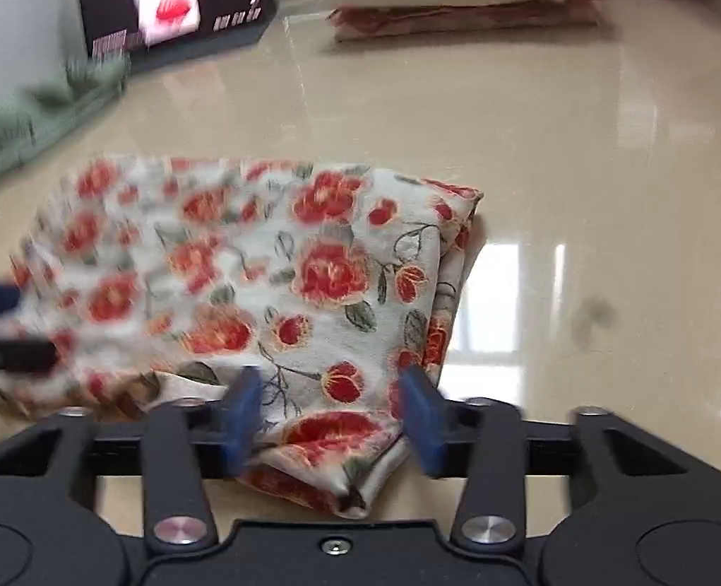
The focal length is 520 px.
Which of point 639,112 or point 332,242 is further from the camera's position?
point 639,112

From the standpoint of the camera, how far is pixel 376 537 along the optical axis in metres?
0.058

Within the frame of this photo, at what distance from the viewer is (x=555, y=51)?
38.2cm

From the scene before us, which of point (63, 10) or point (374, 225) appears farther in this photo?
point (63, 10)

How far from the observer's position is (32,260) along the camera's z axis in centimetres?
25.4

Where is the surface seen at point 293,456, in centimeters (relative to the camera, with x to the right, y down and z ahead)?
(-1.8, 4.6, 14.2)

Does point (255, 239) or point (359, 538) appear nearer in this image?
point (359, 538)

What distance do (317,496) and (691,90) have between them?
0.354m

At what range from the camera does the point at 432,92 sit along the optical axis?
0.356 metres

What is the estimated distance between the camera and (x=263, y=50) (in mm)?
526

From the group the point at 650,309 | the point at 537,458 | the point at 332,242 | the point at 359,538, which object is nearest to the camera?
the point at 359,538

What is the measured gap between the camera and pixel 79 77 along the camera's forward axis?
491 mm

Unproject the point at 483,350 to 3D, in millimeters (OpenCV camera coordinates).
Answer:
(44, 21, 183)

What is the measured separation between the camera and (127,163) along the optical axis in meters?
0.285

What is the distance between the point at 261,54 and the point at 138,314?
0.400 metres

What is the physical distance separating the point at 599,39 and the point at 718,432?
1.250ft

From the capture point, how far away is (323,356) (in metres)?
0.175

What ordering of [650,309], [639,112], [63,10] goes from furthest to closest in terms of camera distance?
[63,10], [639,112], [650,309]

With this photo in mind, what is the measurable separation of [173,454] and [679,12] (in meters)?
0.619

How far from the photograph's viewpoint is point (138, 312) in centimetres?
21.6

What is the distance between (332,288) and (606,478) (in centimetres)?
13.9

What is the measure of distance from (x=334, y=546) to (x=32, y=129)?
22.48 inches

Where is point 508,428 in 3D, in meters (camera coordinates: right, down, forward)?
(0.025, 0.023, 0.085)
